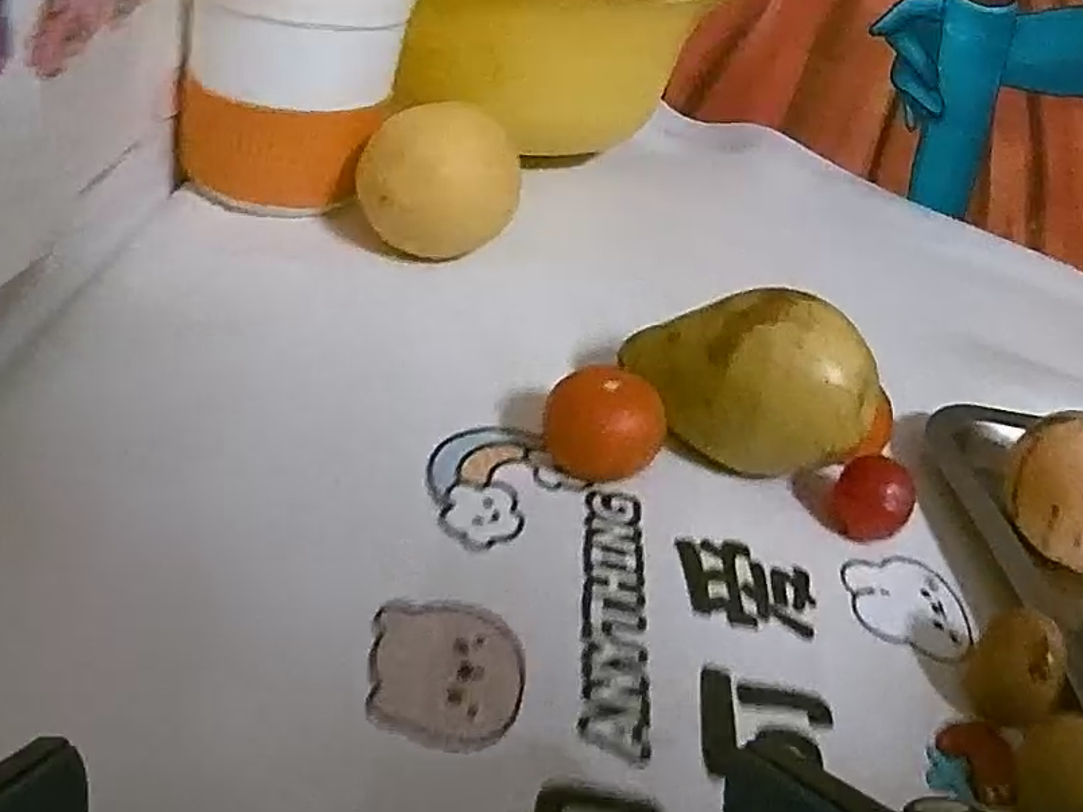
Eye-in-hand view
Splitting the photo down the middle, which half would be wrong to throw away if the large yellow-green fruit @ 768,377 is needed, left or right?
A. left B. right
B
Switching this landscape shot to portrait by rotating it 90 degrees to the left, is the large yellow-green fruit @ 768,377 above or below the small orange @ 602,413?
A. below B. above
B
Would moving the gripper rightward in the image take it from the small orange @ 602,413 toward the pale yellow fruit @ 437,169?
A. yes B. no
B
